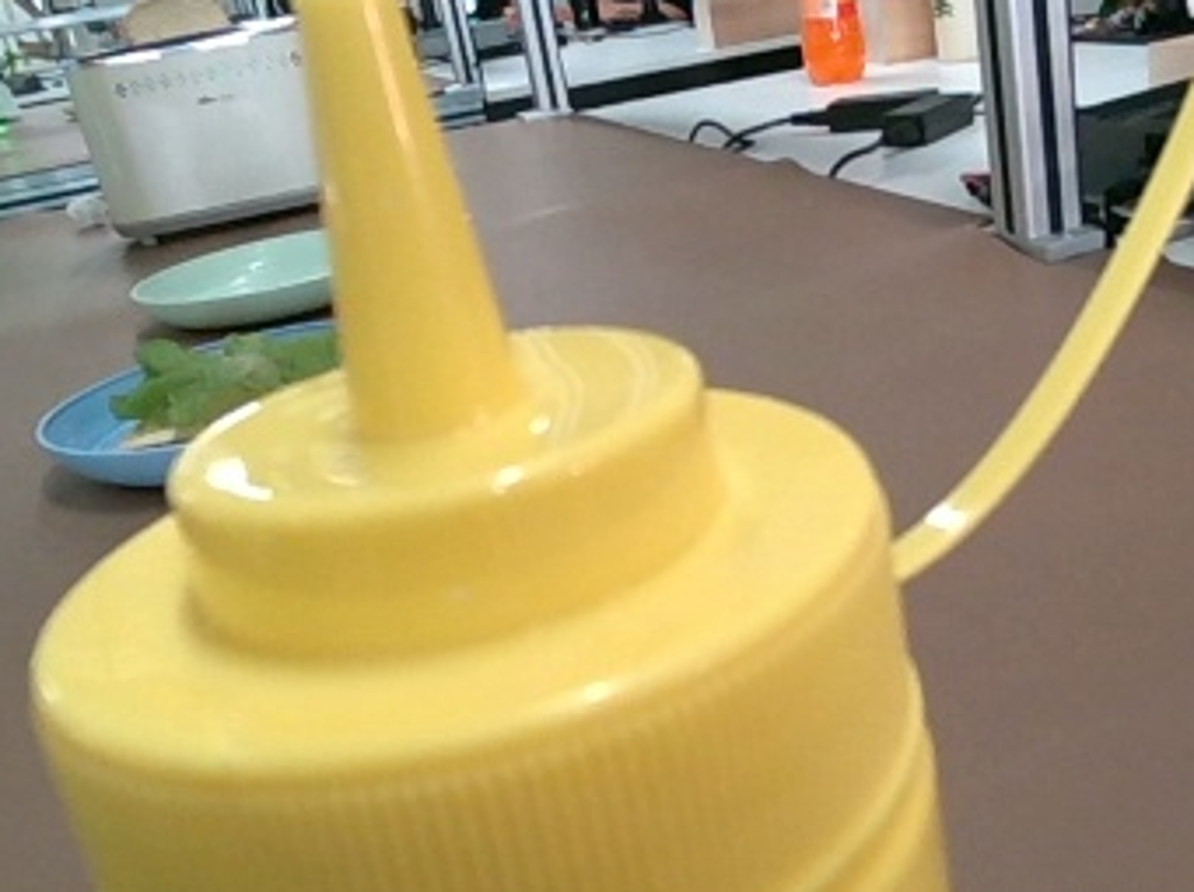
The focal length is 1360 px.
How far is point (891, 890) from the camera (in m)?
0.095
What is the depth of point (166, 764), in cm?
7.8
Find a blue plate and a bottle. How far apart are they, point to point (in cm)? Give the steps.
Blue plate: pixel (78, 432), depth ≈ 65.9 cm
Bottle: pixel (484, 732), depth ≈ 7.6 cm
Gap in the image plane ≈ 31.9 cm
Depth gap = 65.9 - 7.6 = 58.3 cm
Straight-line distance = √(gap in the image plane² + depth gap²) = √(31.9² + 58.3²) = 66.5 cm
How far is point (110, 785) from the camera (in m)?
0.080
